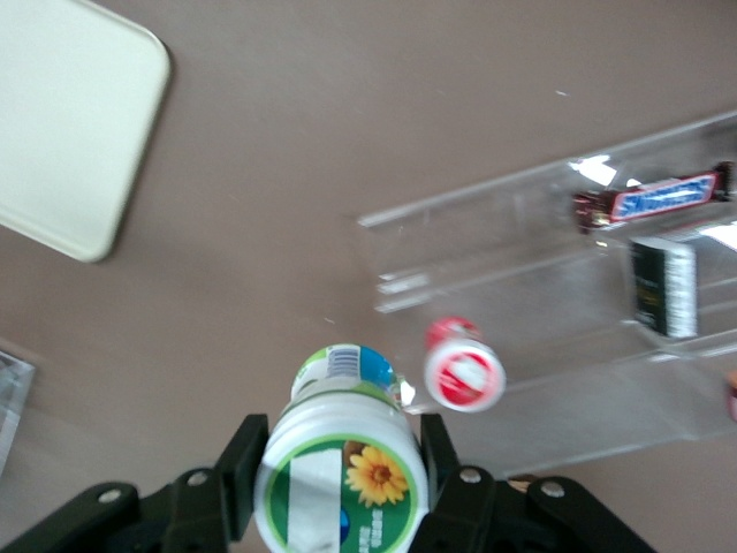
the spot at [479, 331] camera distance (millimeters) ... 503
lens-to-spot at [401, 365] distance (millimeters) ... 520
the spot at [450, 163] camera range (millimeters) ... 472
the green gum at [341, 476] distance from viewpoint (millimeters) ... 126
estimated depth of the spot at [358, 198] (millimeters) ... 486
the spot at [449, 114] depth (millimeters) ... 463
